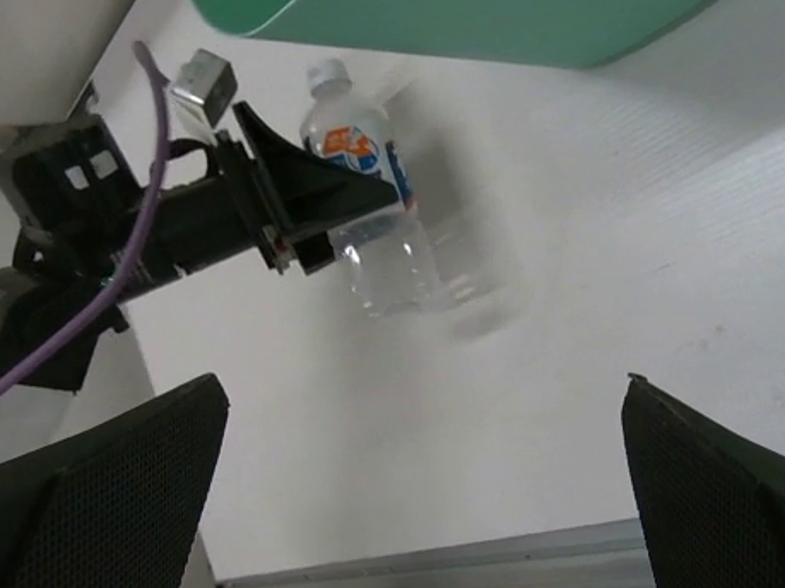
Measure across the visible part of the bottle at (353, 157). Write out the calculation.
Actual span: about 19.5 cm
Endpoints: (323, 60), (400, 310)
Span in pixels = sqrt((400 - 323)^2 + (310 - 60)^2) = 262 px
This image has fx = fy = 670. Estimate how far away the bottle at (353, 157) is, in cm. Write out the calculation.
Depth = focal length * actual span / span in pixels = 670 * 19.5 / 262 = 49.9 cm
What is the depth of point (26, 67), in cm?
85.6
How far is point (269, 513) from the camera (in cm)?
79.3
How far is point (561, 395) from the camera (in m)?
0.498
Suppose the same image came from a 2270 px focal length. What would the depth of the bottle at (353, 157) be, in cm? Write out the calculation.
Depth = focal length * actual span / span in pixels = 2270 * 19.5 / 262 = 169.0 cm
